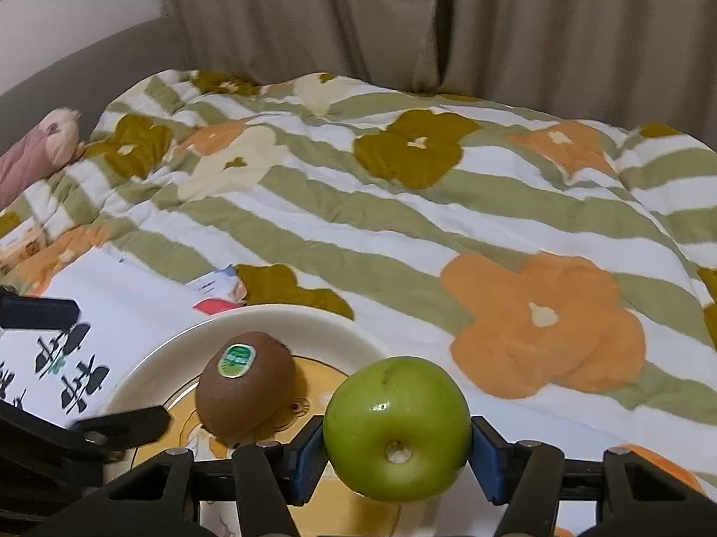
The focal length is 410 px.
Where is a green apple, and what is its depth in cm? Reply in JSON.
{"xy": [396, 422], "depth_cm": 11.3}
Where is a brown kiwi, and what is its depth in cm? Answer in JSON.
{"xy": [245, 382], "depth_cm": 19.9}
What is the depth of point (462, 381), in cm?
44.6
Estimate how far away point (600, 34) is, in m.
0.736
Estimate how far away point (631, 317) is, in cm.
46.1
